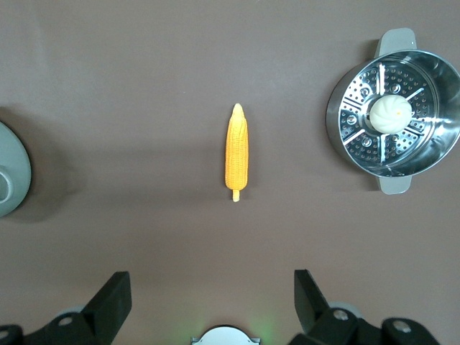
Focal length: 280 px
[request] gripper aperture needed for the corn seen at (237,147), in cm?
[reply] 4.6 centimeters
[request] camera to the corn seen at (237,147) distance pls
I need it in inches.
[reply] I'd estimate 22.4 inches.
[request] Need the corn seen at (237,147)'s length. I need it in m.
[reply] 0.209 meters end to end.
